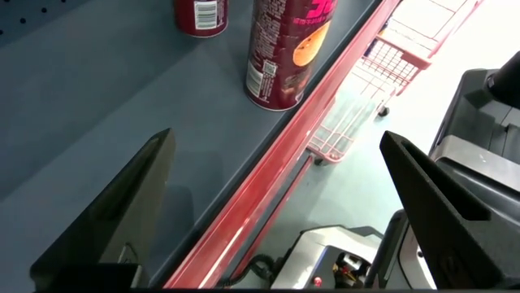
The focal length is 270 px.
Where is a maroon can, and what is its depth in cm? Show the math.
Position in the image: (201, 15)
Edges: (175, 18), (227, 18)
Span in the image = 227 - 175 = 52 px
True span: about 5.9 cm
Depth = focal length * true span / span in the image = 270 * 5.9 / 52 = 30.6 cm
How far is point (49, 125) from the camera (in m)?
0.240
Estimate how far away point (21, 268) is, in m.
0.186
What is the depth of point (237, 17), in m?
0.341
